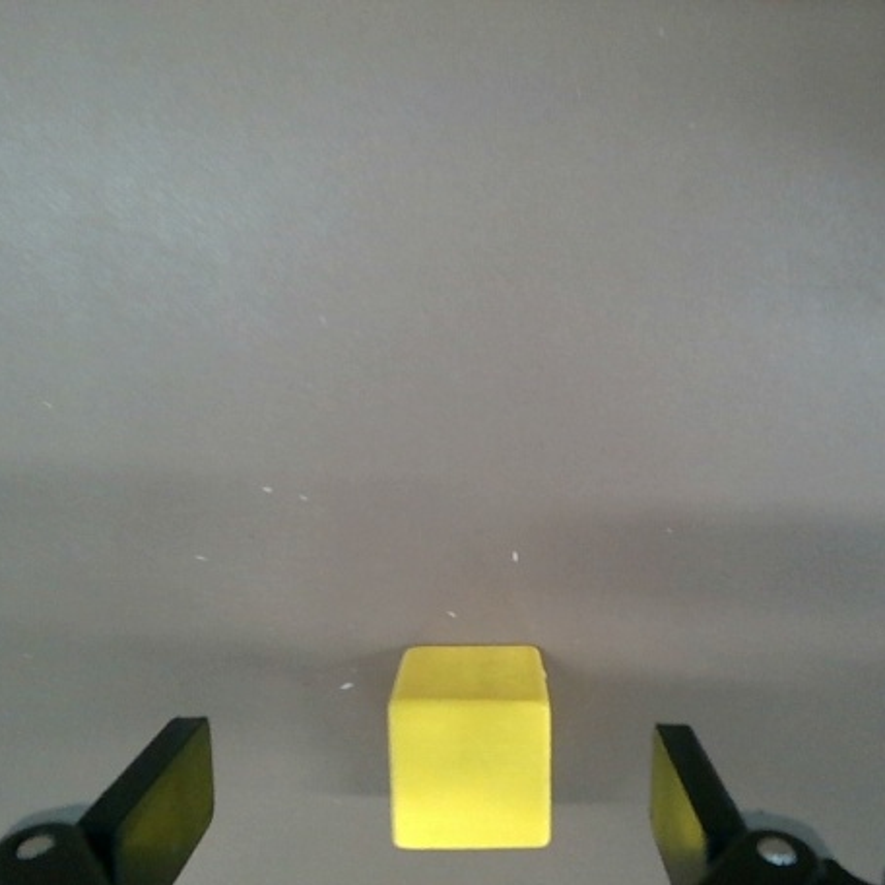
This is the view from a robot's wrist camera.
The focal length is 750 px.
grip width for the block: 49 mm
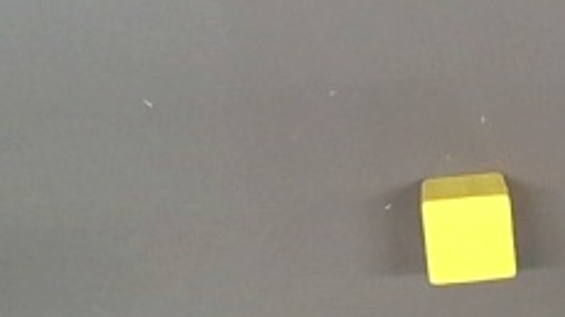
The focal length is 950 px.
grip width for the yellow block: 50 mm
